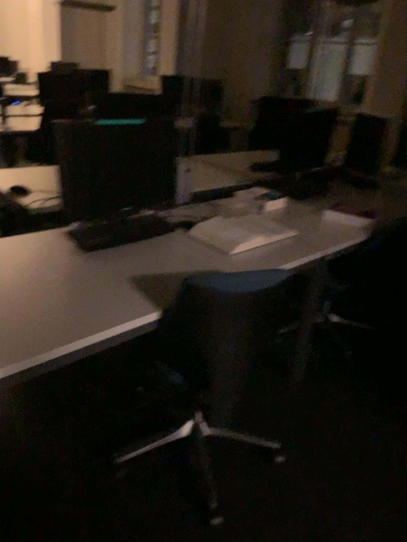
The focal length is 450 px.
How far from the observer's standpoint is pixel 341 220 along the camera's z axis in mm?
2176

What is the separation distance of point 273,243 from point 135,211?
1.92ft

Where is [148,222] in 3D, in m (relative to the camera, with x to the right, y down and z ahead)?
(-0.22, -0.18, 1.88)

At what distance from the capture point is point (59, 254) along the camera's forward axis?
161 cm

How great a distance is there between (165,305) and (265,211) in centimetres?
95

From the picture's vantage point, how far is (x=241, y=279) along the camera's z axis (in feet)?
4.20

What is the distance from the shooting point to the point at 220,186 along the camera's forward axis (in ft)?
7.61

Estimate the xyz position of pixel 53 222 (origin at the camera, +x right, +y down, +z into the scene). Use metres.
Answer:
(-0.73, -0.21, 2.21)

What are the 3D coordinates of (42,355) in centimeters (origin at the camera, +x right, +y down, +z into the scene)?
(-39, 22, 111)

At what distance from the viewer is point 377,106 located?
2867 millimetres

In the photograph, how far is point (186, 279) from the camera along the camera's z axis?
136 cm

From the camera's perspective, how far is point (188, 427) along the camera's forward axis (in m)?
1.80

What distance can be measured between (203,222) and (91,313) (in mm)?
843

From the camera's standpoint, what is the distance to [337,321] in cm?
273

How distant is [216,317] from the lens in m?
1.34

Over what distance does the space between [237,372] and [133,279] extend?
449 mm
